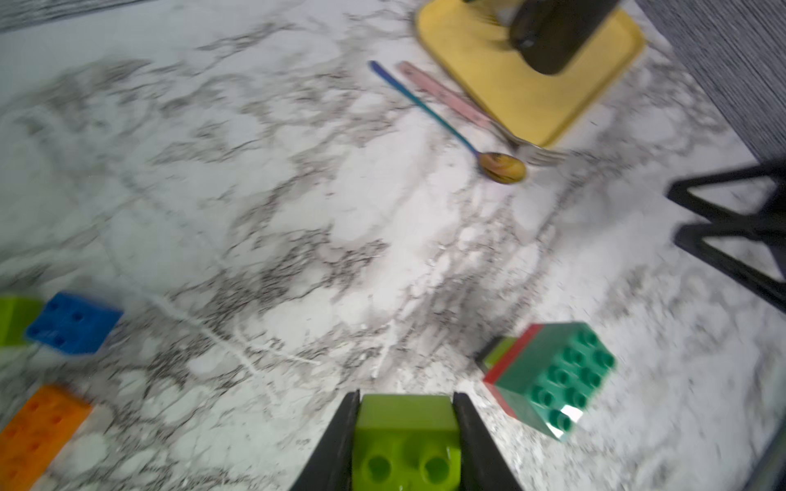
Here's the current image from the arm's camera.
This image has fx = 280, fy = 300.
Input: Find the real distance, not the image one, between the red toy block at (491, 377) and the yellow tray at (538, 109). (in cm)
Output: About 29.5 cm
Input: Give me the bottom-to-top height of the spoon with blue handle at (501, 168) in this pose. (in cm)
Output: About 1.8 cm
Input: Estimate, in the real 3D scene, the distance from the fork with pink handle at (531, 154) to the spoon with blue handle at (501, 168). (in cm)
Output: About 6.1 cm
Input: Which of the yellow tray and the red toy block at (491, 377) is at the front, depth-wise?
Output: The red toy block
